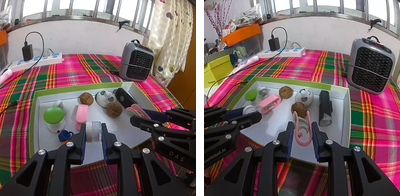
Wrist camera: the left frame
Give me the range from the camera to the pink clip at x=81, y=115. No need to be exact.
About 15 cm.
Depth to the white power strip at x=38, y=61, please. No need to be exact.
About 29 cm.
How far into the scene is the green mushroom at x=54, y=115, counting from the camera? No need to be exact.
About 13 cm.
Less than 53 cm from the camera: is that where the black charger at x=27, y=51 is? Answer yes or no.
Yes.
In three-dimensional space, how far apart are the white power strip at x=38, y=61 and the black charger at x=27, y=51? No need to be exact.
About 7 cm.
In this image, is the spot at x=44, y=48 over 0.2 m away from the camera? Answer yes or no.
Yes.
